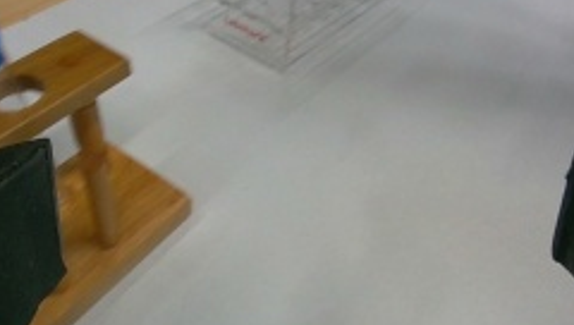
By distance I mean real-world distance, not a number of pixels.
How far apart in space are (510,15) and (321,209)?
0.919ft

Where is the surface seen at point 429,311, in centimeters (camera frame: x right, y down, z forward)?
(6.7, 7.0, 25.2)

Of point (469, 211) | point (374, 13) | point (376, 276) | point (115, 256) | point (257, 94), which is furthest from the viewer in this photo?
point (374, 13)

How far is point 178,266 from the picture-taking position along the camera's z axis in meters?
0.25

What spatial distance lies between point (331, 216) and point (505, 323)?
0.319ft

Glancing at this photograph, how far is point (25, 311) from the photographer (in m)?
0.08

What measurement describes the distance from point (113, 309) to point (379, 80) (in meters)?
0.23

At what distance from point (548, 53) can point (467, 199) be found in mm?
185

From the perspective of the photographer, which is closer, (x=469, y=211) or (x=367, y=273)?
(x=367, y=273)

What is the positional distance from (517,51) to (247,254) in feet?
0.93

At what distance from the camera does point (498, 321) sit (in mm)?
252

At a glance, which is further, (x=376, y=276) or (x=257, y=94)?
(x=257, y=94)

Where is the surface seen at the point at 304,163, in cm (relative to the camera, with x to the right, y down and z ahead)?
(1.0, 0.1, 30.9)

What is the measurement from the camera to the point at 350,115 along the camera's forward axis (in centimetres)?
34.2

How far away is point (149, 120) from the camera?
0.32 metres

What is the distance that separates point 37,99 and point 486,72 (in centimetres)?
31.3

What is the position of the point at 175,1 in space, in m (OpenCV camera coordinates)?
(-0.092, -0.133, 0.417)

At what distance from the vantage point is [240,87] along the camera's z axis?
35.0 cm

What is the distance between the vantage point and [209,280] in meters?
0.25

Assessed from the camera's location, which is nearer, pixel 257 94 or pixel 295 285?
pixel 295 285

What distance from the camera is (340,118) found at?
33.8 cm

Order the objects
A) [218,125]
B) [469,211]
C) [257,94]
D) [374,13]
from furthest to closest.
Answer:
[374,13], [257,94], [218,125], [469,211]

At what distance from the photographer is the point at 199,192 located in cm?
28.5
